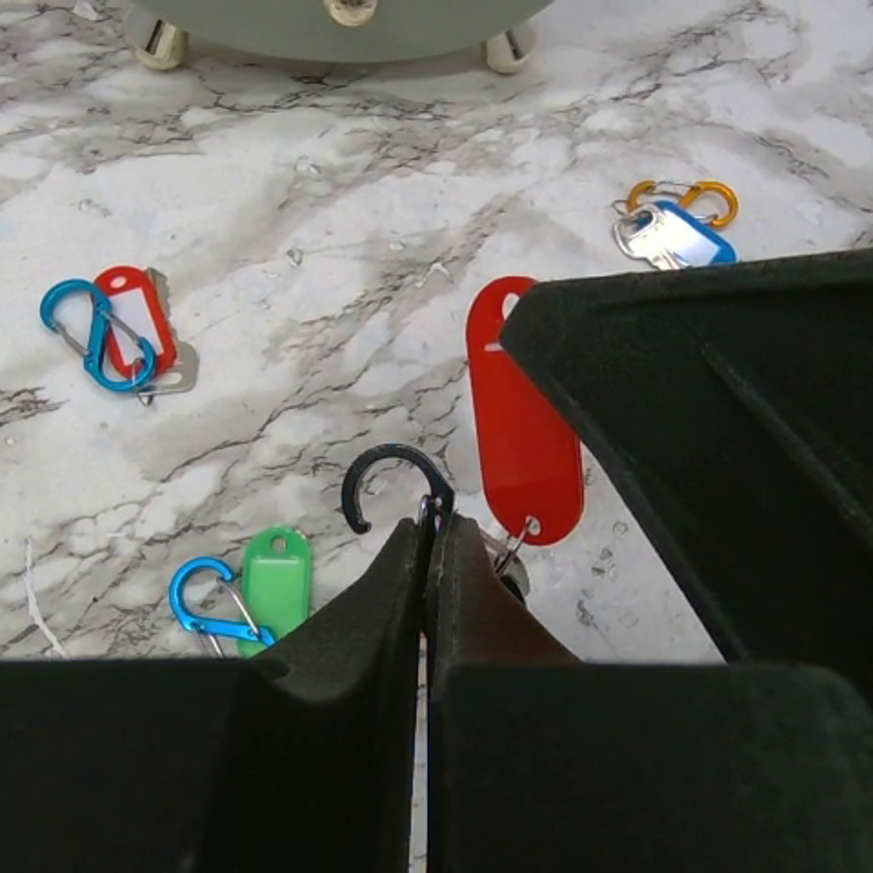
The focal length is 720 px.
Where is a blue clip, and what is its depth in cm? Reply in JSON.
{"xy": [104, 319], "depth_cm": 25.4}
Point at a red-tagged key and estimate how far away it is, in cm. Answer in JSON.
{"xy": [128, 286], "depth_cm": 26.4}
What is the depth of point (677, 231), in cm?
31.5
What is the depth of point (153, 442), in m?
0.249
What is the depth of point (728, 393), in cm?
9.6
